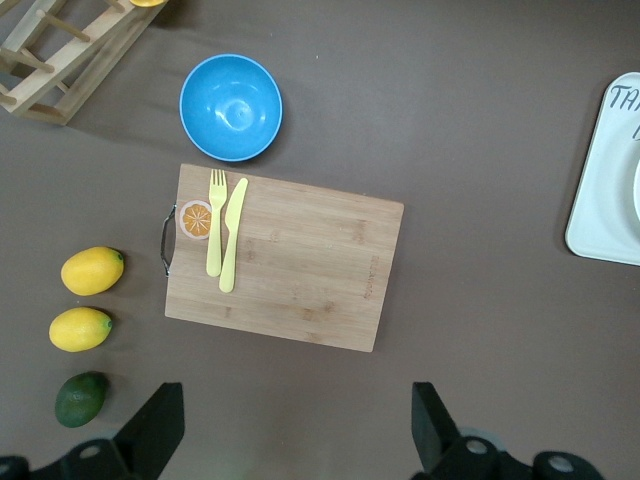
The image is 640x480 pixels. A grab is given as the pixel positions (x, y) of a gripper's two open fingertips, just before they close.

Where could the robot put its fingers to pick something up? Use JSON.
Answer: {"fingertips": [[82, 243], [109, 295]]}

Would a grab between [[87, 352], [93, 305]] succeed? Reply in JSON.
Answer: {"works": true}

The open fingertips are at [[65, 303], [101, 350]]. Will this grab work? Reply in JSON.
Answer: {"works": true}

